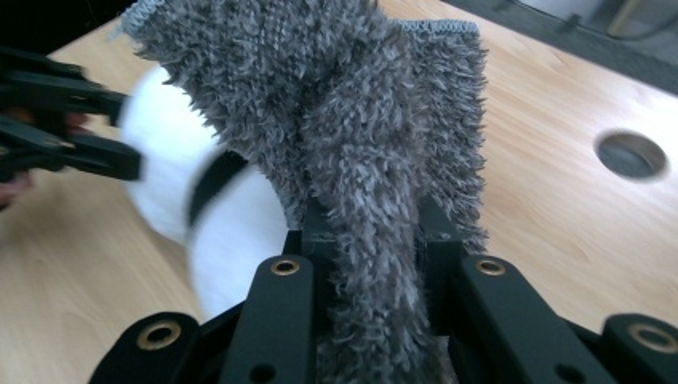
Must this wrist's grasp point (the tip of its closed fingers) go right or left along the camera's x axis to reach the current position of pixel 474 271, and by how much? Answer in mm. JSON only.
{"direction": "right", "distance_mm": 19}

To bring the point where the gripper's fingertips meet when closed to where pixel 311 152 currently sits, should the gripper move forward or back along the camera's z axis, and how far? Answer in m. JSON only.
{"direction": "back", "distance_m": 0.023}

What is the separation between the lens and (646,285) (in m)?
0.226

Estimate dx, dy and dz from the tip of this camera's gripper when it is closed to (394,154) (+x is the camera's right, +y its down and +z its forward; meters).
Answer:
(0.004, -0.015, -0.030)

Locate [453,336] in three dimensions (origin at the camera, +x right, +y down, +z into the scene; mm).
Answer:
(25, 31, 74)

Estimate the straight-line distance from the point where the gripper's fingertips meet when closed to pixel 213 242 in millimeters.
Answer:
84

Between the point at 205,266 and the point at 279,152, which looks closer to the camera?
the point at 279,152

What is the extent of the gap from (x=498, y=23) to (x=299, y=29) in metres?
1.558

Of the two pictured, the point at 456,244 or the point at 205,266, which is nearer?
the point at 456,244

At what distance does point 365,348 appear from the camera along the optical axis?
0.243 feet

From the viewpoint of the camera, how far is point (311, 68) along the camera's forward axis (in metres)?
0.085

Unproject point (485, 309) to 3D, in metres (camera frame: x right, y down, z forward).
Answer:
(0.026, 0.021, 0.061)

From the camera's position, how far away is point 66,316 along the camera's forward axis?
250mm

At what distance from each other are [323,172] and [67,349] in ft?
0.867

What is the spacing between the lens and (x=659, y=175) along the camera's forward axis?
0.877ft

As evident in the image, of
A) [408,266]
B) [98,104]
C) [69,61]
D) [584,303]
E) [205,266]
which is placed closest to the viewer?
[408,266]

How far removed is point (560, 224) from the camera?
253mm

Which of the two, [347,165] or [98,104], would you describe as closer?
[347,165]

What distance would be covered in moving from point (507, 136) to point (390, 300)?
27.0cm

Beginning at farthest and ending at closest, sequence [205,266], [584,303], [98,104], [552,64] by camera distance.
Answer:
[552,64]
[98,104]
[584,303]
[205,266]

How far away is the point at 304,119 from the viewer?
9.0cm

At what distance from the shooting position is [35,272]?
0.271 metres

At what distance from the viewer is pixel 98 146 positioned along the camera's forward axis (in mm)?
198

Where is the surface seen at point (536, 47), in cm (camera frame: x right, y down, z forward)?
(20.1, -14.7, 35.0)

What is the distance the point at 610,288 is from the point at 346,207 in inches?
9.37
